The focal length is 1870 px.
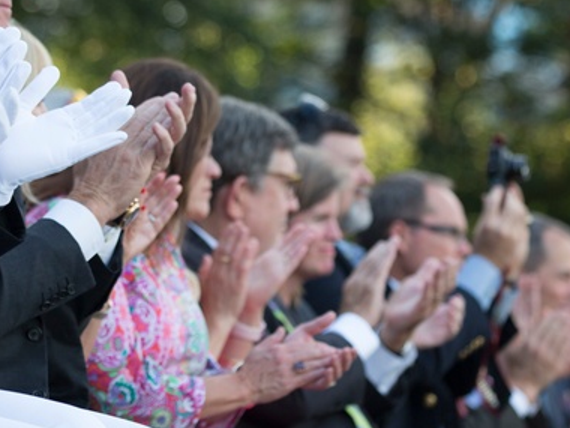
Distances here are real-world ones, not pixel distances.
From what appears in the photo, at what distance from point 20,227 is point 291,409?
1.84 m

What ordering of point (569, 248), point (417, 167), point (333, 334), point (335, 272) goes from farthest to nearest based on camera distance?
point (417, 167) > point (569, 248) > point (335, 272) > point (333, 334)

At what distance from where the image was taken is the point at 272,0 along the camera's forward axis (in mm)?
21940

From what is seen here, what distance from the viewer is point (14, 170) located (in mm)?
3648

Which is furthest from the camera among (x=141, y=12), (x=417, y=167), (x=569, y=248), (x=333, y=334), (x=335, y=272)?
(x=417, y=167)

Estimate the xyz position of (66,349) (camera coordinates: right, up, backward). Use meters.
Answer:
(-0.53, -0.33, -4.57)

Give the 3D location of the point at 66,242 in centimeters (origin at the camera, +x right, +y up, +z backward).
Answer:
(-49, -6, -419)

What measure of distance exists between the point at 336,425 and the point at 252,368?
0.73 metres

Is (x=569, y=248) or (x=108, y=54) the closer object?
(x=569, y=248)

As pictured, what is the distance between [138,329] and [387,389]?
136 cm

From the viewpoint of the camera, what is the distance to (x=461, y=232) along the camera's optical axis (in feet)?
23.7

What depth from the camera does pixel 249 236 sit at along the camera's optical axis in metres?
5.30

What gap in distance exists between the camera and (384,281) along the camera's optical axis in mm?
5882

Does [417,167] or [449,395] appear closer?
[449,395]

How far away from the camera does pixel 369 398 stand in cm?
603

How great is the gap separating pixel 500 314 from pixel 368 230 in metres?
0.72

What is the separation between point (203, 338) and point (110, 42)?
10367 millimetres

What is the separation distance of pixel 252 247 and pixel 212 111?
1.30ft

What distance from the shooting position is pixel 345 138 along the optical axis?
24.3 feet

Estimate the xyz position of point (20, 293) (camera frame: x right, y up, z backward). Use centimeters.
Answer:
(-58, -18, -410)

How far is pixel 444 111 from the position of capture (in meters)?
20.8

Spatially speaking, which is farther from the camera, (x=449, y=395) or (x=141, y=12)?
(x=141, y=12)

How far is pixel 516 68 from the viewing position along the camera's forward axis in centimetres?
2173
